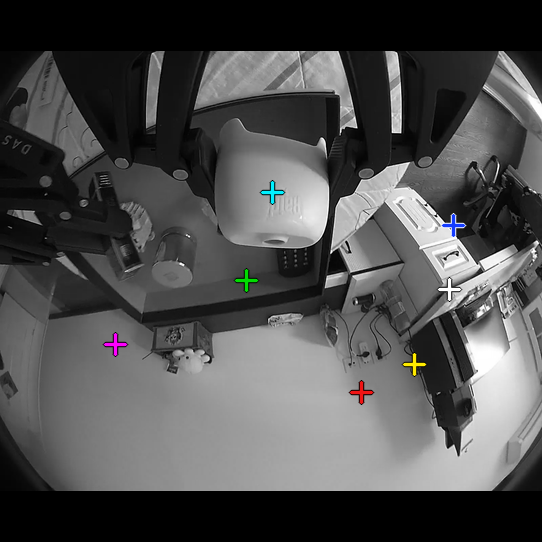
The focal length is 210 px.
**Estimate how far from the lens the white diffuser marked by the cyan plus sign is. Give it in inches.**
About 2.8 inches

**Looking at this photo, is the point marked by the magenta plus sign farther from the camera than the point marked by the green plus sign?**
Yes

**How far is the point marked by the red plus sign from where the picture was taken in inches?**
About 35.6 inches

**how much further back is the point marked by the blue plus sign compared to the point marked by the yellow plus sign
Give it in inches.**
About 16.9 inches

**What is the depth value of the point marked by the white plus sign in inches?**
About 23.9 inches

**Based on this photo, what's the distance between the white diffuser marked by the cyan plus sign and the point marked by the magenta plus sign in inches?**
About 73.6 inches

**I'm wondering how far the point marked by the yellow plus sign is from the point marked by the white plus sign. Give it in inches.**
About 23.0 inches

